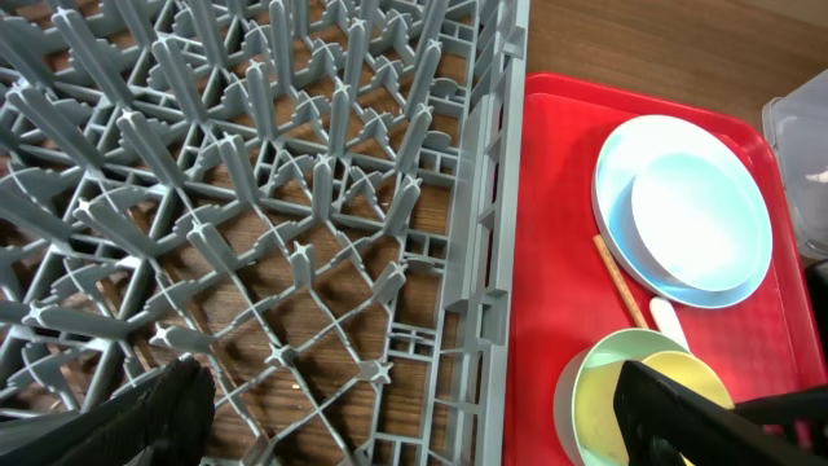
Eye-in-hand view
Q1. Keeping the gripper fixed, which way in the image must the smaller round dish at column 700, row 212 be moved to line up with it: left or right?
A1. Left.

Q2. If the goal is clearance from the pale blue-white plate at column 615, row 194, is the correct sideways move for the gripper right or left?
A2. Left.

